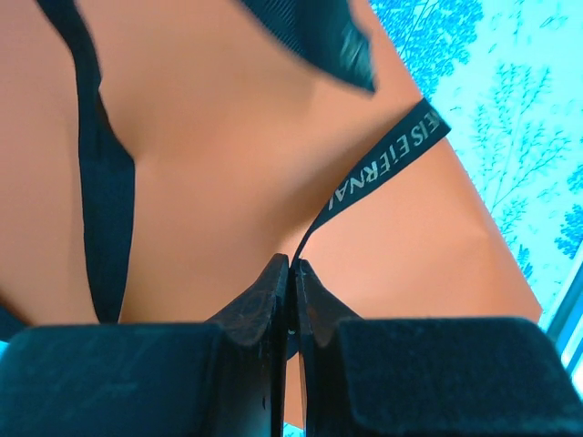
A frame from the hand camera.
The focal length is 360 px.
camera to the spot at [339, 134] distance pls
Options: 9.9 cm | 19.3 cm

19.3 cm

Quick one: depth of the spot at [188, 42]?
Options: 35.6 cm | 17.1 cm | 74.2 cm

17.1 cm

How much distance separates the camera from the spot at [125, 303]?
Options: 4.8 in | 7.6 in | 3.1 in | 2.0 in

7.6 in

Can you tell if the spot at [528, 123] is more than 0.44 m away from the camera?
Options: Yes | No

No

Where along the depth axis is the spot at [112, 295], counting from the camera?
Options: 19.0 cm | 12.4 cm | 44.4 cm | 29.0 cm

19.0 cm

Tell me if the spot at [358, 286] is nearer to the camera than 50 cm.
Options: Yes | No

Yes

